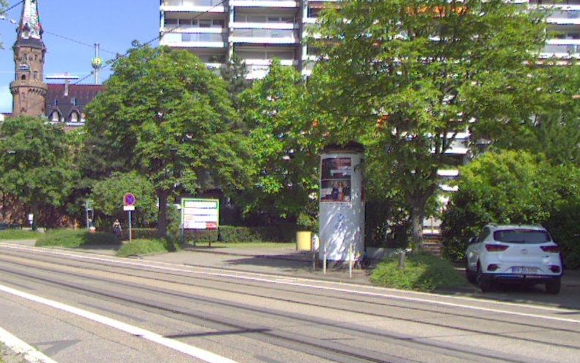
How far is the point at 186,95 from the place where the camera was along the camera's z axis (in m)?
35.5

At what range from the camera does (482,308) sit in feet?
43.9

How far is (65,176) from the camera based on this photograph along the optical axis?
201 ft

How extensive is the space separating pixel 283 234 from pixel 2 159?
28.9m

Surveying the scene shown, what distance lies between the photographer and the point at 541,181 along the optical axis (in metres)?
28.2

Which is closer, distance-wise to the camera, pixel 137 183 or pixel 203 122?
pixel 203 122

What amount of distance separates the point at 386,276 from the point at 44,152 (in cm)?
4581

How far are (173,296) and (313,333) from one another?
4.67 m

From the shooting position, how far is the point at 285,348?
8261mm

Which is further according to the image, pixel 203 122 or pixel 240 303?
pixel 203 122

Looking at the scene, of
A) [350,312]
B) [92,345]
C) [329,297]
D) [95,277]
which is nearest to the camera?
[92,345]

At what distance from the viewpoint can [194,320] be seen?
407 inches

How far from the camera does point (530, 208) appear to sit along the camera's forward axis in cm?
2535

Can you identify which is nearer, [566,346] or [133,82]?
[566,346]

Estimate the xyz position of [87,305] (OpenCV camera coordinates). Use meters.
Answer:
(-3.41, 2.01, 11.61)

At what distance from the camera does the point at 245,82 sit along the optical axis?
2135 inches

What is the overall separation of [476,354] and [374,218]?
2322 cm

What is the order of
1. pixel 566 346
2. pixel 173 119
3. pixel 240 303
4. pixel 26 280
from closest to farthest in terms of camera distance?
pixel 566 346 < pixel 240 303 < pixel 26 280 < pixel 173 119

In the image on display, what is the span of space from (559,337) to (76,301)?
7.40m

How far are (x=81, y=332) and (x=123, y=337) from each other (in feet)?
2.25

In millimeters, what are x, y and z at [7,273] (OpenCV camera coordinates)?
(-7556, 2366, 18241)

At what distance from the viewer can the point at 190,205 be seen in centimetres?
4830

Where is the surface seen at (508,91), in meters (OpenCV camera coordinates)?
(5.90, -2.37, 21.62)
